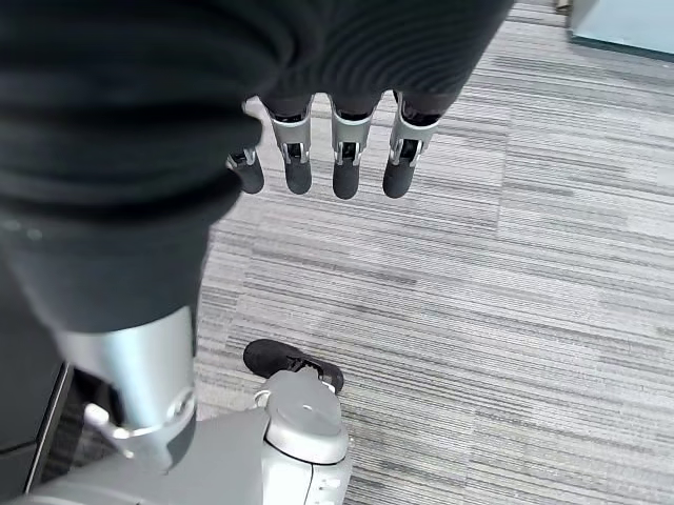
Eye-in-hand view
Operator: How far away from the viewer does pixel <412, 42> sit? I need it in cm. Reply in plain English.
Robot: It's roughly 6.9 cm from the lens.
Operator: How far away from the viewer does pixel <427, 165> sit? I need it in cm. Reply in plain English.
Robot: 66.5 cm from the camera.
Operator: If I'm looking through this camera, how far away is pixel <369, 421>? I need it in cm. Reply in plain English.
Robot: Roughly 57.7 cm.
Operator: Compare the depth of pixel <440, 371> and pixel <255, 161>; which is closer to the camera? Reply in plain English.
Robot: That's pixel <255, 161>.
